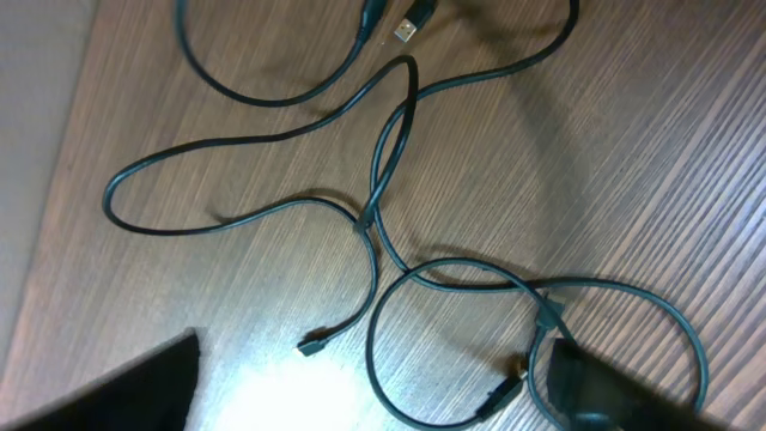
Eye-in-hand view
- How far must the jaws travel forward to reach the level of the plug near 413,19?
- around 25.5 cm
- Is the plug near 413,19 leftward or rightward of the gripper?
- right
- My hand camera: how far up or down to the plug near 413,19 from my aim?
- 8.4 cm up
